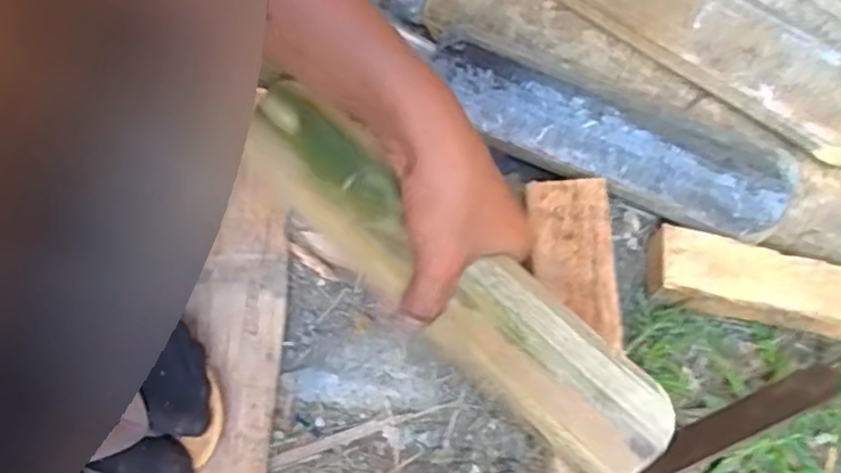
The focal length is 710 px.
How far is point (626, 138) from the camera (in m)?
0.46
